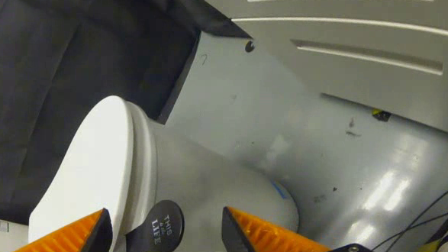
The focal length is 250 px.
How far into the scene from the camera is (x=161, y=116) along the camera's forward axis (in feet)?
3.855

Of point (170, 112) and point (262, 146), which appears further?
point (170, 112)

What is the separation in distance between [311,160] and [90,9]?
42.27 inches

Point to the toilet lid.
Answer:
[89,171]

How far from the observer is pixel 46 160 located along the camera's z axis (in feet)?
2.920

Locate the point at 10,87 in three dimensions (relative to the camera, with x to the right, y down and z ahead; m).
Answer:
(-0.859, -0.169, 0.735)

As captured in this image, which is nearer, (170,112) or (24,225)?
(24,225)

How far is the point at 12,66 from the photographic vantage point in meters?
0.723

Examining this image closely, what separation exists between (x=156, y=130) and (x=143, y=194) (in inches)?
3.81

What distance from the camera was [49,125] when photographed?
87.1cm

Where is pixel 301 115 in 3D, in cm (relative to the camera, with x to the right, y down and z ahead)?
(21.2, -2.9, 65.6)

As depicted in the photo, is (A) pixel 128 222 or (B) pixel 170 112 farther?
(B) pixel 170 112

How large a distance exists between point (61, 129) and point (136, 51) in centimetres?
53.0

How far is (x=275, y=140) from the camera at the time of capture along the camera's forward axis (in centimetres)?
69.1

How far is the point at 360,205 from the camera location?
462 mm

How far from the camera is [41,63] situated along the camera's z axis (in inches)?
31.36

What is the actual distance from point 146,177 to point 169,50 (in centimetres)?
106.0

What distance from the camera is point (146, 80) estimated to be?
1.102 m
